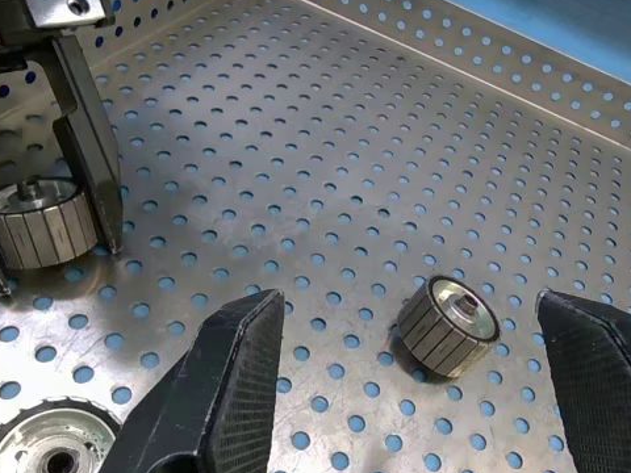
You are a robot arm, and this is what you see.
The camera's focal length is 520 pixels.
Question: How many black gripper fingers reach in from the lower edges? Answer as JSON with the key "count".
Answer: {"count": 2}

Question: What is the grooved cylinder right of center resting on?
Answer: The grooved cylinder is resting on a perforated metal surface.

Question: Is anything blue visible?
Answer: Yes, there is blue.

Question: Compute the depth of the loose roller at (447, 326) in camera coordinates. Roughly is fine.
Answer: 0.19 m

Question: will need to grip the loose roller at (447, 326), how wide is it
Roughly is fine.
Answer: 0.03 m

